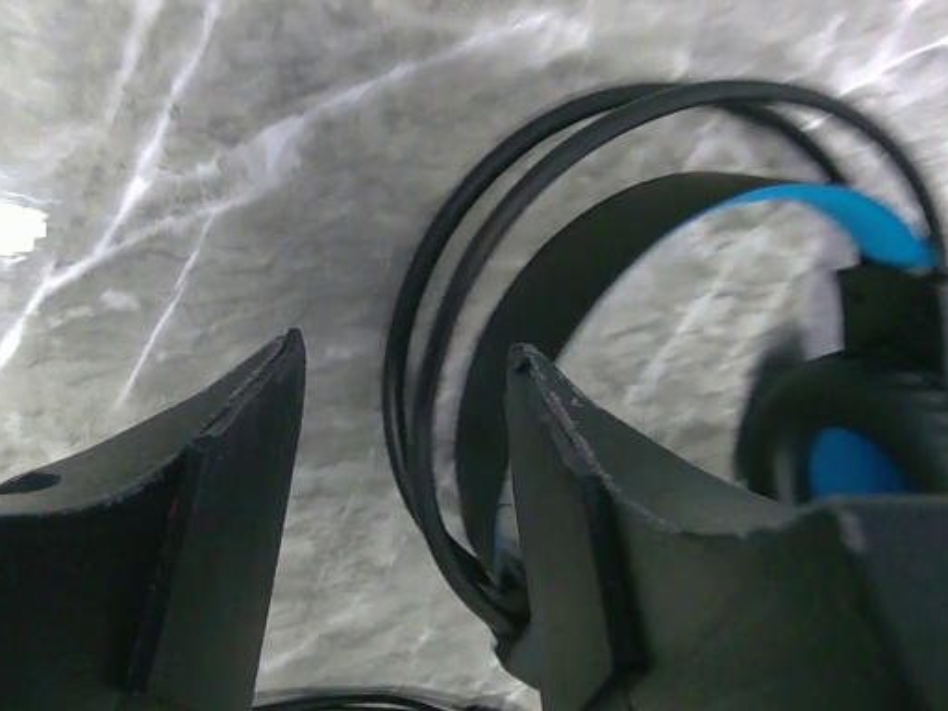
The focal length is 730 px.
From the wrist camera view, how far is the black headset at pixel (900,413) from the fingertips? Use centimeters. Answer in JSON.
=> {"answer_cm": 16.1}
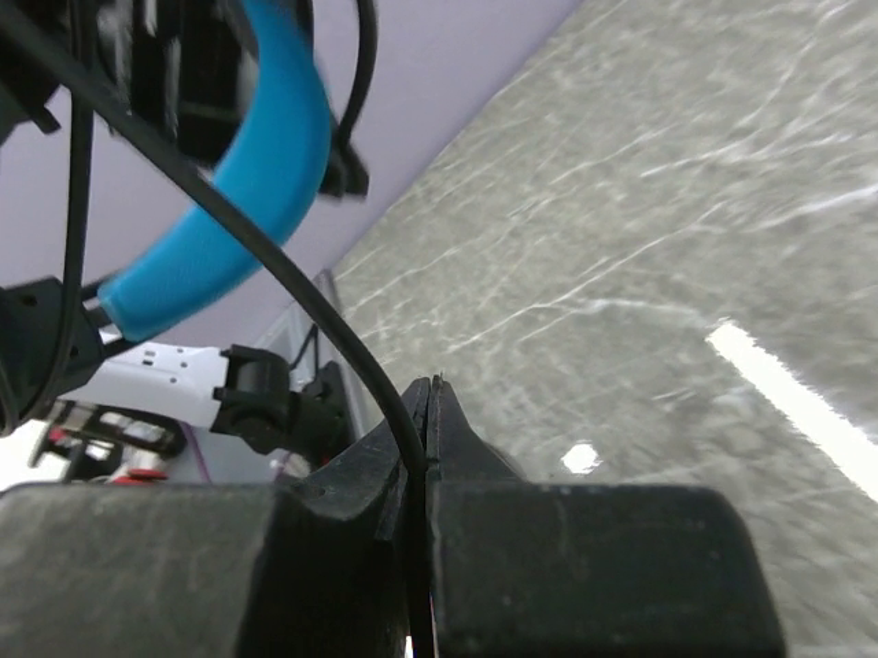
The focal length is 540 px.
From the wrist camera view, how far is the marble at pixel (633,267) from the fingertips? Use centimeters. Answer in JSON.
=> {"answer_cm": 33.9}
